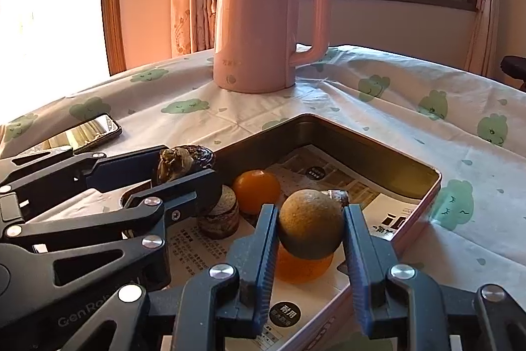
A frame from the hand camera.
Q1. Is the orange at (256, 189) a place that the brownish round fruit at (311, 218) reaches by moving closer to the camera or farther from the camera?
(A) farther
(B) closer
A1. A

Q2. Is the 2 inches finger gap too small to fit the brownish round fruit at (311, 218)?
(A) Yes
(B) No
A2. B

